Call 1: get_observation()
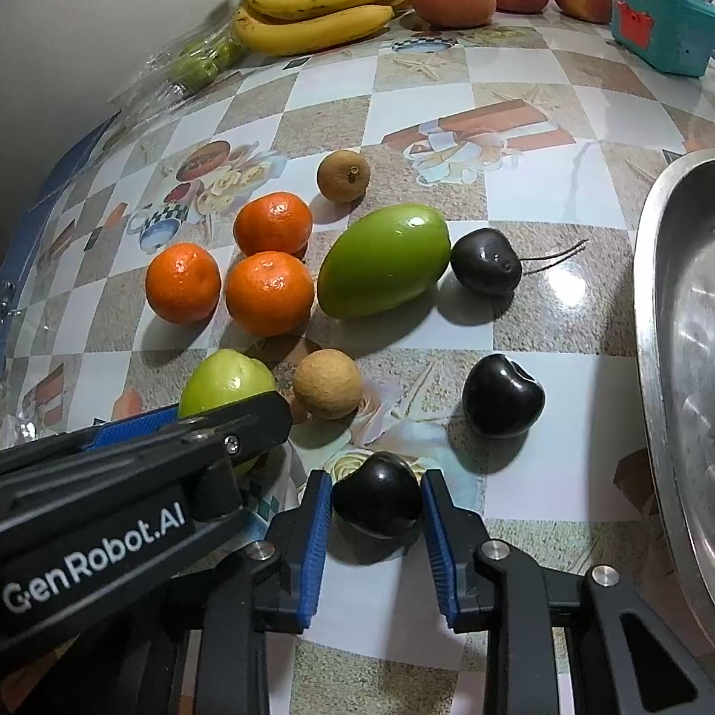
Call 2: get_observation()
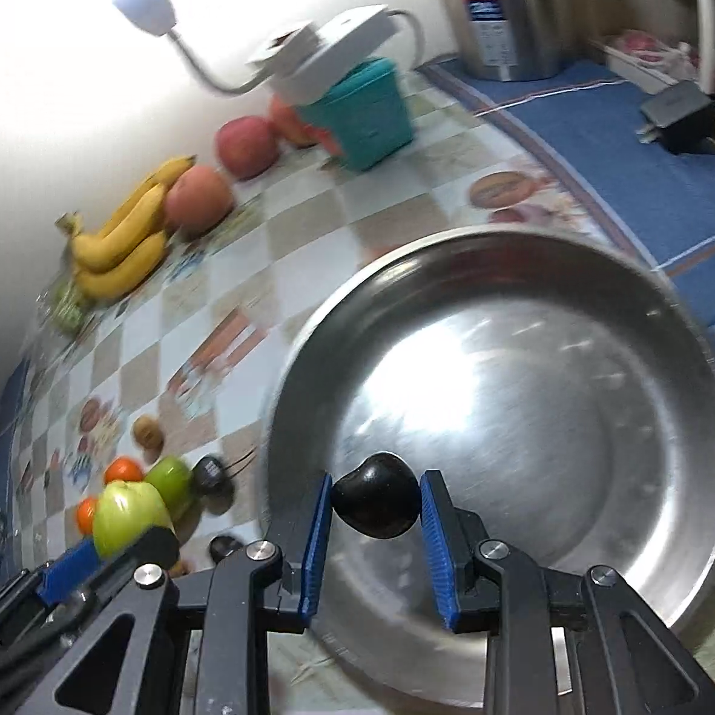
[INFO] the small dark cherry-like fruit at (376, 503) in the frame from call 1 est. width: 26 millimeters
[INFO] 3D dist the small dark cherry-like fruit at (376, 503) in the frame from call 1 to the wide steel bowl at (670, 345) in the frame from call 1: 127 millimeters
